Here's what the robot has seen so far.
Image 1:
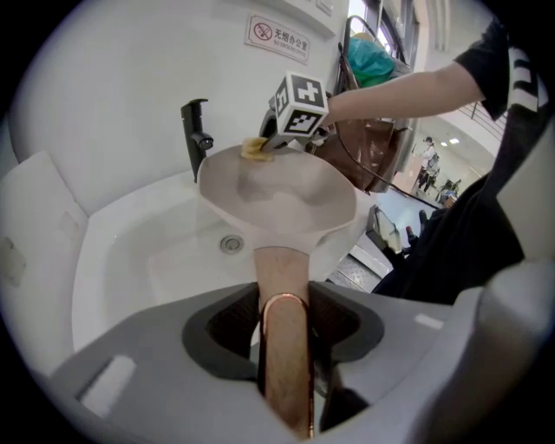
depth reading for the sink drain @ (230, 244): 321 millimeters
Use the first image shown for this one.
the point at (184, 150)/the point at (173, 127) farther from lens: the point at (184, 150)
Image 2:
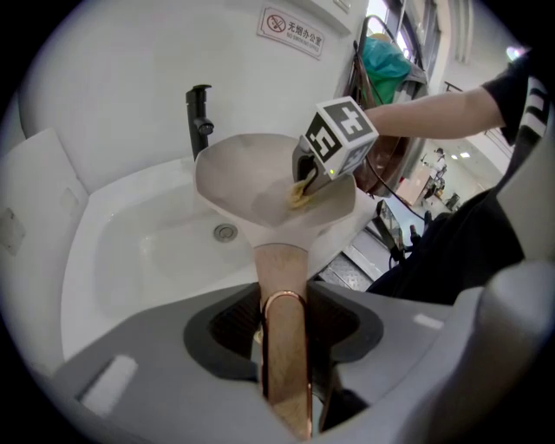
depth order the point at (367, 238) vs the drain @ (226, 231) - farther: the point at (367, 238)
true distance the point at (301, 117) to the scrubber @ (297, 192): 388 millimeters
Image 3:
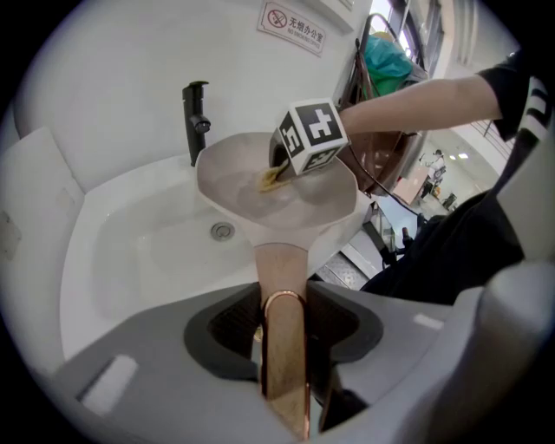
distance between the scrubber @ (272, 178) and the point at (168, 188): 239 millimeters
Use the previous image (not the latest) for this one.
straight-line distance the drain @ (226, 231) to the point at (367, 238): 1121 millimeters
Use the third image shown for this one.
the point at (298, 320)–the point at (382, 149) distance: 525 millimeters
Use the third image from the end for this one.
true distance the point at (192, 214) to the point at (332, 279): 785 millimeters
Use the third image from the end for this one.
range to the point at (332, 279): 722 millimeters
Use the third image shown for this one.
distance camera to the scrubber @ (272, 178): 301 millimeters
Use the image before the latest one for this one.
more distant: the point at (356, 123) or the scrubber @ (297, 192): the scrubber @ (297, 192)
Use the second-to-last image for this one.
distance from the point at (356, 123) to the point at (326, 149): 49 millimeters
